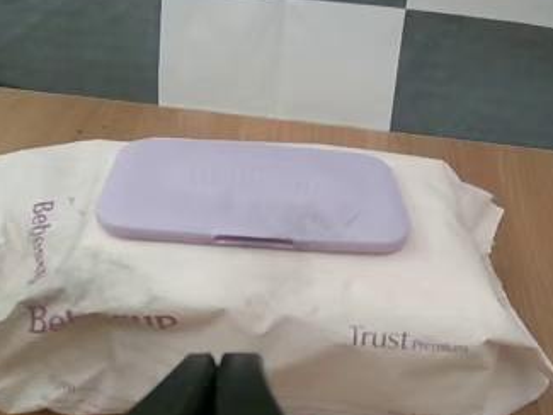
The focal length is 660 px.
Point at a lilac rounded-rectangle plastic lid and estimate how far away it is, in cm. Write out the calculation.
Location: (188, 191)
Opposite edges: (104, 185), (402, 203)
Size in the image = sqrt((402 - 104)**2 + (203 - 185)**2) = 299 px
Actual size ~ 10.9 cm
Distance = focal length * actual size / size in the image = 660 * 10.9 / 299 = 24.1 cm
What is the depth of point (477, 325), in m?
0.215
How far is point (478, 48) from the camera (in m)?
0.414
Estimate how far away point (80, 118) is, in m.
0.426
